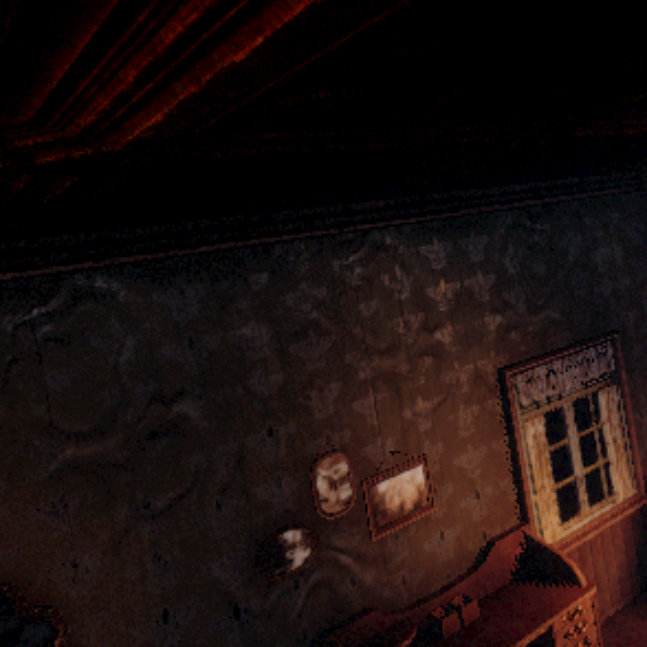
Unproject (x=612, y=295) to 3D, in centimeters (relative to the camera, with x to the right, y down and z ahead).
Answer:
(282, -26, 649)

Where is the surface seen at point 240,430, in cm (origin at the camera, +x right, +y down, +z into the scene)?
(-47, 64, 467)

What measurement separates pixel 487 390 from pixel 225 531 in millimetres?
2284

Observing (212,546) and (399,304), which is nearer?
(212,546)

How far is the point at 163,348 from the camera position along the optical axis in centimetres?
444

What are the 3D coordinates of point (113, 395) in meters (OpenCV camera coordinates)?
(-1.14, 0.38, 4.31)

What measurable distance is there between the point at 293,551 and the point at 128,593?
1.00 metres

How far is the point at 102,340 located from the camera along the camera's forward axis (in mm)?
4278

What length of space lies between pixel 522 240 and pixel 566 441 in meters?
1.84

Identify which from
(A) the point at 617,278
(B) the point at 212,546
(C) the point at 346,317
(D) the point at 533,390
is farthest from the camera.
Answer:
(A) the point at 617,278

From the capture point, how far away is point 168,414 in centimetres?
446

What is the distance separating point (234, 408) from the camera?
4.65 m

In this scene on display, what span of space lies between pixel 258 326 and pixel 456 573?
2.49 m

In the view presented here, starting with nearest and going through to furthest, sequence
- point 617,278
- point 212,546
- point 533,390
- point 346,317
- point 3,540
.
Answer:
point 3,540
point 212,546
point 346,317
point 533,390
point 617,278

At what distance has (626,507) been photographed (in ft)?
20.9

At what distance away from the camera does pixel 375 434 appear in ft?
16.9

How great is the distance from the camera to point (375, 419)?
16.9ft

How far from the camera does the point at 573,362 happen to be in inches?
240

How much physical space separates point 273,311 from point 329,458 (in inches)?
42.1

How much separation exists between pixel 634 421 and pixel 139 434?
4.65 meters

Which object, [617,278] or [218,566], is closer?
[218,566]

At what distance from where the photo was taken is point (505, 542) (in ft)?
18.4

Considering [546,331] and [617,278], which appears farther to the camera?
[617,278]
